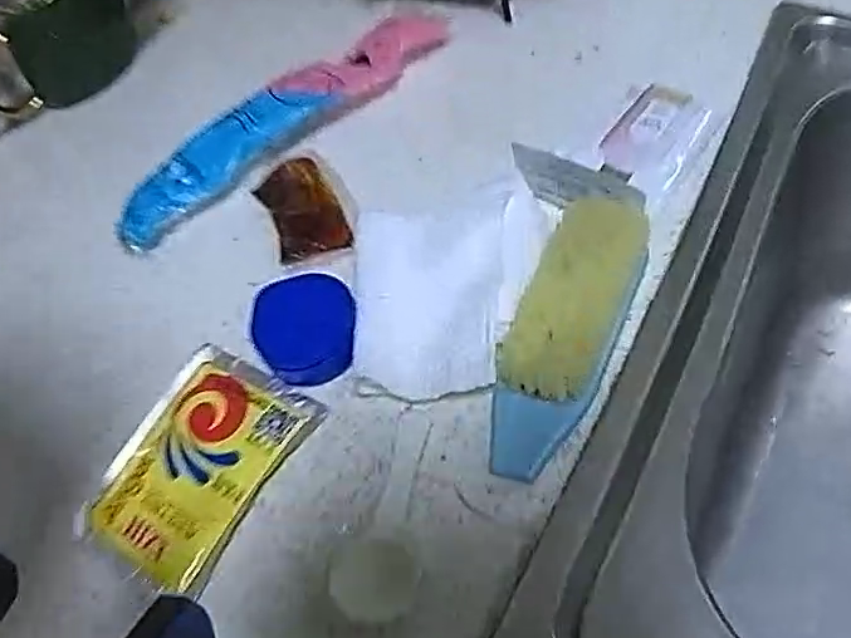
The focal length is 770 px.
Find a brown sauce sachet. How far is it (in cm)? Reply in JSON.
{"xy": [304, 206], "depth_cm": 33.7}
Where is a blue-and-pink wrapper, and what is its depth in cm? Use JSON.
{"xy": [269, 121], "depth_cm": 35.7}
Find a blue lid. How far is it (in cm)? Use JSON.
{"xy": [304, 325], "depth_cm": 28.7}
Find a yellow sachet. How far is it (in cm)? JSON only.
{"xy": [203, 466], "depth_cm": 27.1}
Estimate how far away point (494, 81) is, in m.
0.388
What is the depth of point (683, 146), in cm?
34.5
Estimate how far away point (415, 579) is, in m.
0.241
